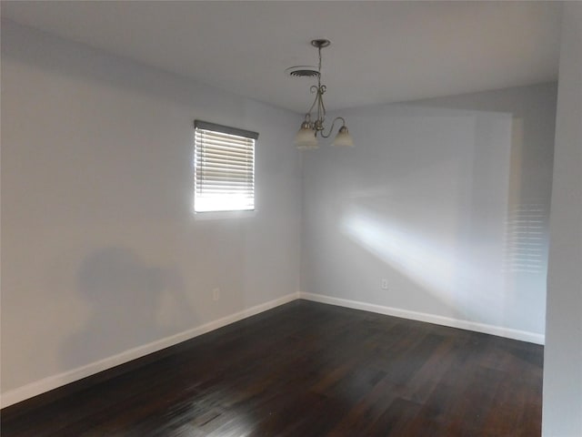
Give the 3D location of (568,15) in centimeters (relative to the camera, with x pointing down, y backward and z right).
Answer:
(-86, -164, 119)

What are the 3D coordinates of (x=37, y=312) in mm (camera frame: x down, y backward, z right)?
(641, -2617, -1724)

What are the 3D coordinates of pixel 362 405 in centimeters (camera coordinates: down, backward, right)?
(125, -256, 48)

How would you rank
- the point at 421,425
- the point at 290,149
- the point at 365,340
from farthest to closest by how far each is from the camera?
the point at 290,149
the point at 365,340
the point at 421,425

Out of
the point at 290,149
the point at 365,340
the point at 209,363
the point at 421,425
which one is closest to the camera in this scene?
the point at 421,425

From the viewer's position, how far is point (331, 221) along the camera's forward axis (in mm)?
4941

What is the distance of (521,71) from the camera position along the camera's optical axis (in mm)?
3271

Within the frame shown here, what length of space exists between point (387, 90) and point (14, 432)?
3.96 m

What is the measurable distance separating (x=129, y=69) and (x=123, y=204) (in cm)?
108

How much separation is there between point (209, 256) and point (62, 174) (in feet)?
5.20

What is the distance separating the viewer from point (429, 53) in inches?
113

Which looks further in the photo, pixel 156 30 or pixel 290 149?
pixel 290 149

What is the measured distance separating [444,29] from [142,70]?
233 centimetres

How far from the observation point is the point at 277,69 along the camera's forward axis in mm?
3258

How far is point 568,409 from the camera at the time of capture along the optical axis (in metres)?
1.66

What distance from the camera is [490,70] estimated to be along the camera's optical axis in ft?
10.7

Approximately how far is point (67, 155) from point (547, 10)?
10.5ft

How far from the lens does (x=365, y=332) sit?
394 cm

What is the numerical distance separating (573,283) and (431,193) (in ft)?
8.71

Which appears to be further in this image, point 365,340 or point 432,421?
point 365,340

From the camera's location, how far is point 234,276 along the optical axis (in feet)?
13.8

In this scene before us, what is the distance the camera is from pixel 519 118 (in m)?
3.70

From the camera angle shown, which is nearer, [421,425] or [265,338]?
[421,425]
